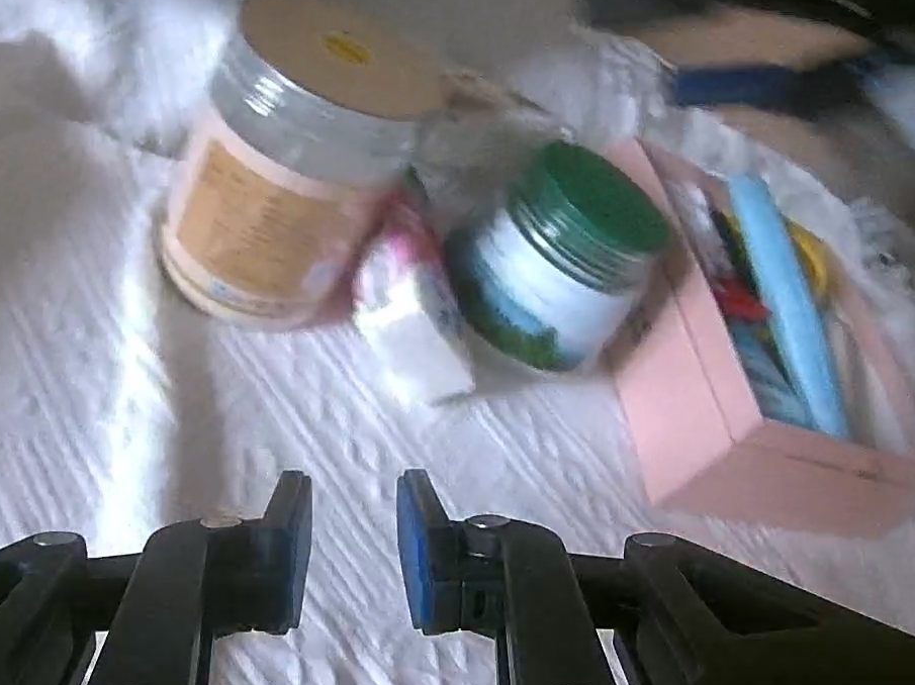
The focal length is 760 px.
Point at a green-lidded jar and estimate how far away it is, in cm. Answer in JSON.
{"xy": [560, 266], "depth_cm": 27.6}
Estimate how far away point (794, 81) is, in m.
0.212
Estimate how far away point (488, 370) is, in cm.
30.9
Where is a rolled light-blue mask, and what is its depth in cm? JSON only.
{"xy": [789, 306], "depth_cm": 32.6}
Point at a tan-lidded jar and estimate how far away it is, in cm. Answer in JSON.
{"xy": [287, 184], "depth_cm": 22.6}
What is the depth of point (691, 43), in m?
0.425
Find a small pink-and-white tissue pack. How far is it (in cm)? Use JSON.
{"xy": [414, 314], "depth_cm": 24.6}
